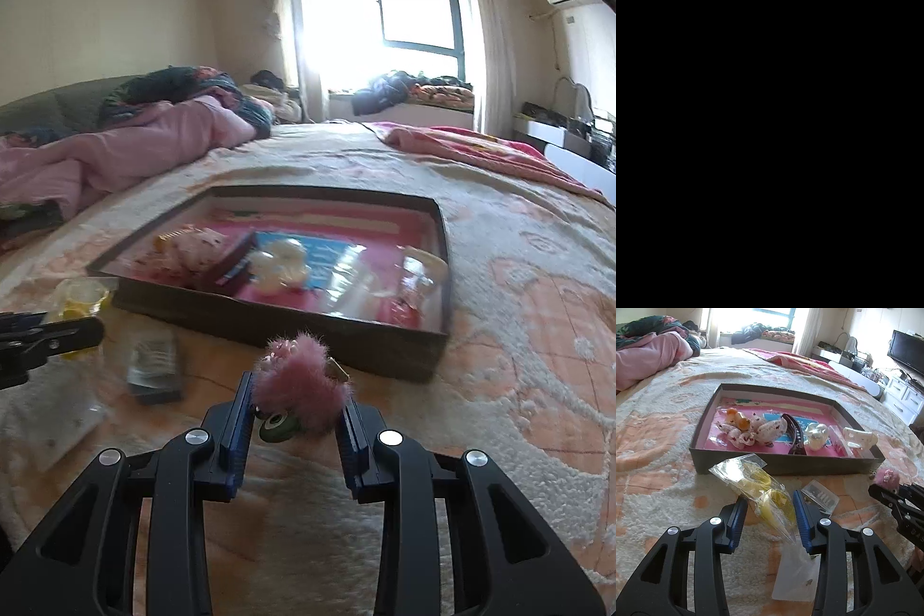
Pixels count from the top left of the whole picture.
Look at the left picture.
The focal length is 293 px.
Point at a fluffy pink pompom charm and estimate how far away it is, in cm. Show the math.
Position in the image: (300, 377)
Edge pixels: (252, 395), (347, 375)
Size in pixels = √((347 − 252)² + (395 − 375)²) = 97 px
Actual size ≈ 3.2 cm
Depth = focal length × actual size ÷ size in pixels = 293 × 3.2 ÷ 97 = 9.7 cm
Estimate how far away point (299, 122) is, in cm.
205.4
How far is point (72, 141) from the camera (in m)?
0.536
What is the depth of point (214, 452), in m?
0.073
